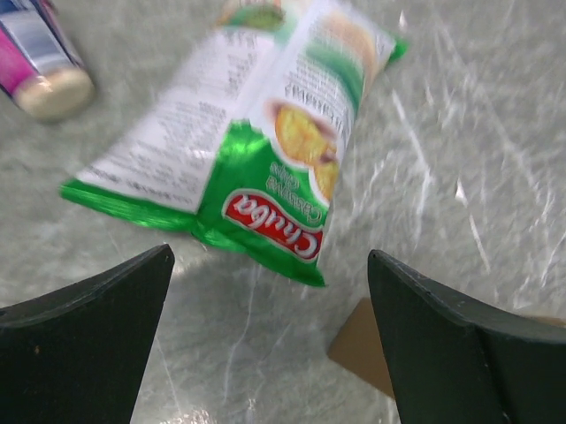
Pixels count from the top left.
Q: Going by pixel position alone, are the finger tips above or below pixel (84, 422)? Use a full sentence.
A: In the photo, the finger tips are above pixel (84, 422).
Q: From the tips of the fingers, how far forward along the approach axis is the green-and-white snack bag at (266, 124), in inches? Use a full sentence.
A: Counting only the direction the gripper points, the green-and-white snack bag at (266, 124) is ahead of the jaw tips by 3.7 in.
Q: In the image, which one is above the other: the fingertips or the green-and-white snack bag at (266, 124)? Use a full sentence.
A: The green-and-white snack bag at (266, 124) appears above the fingertips in the image.
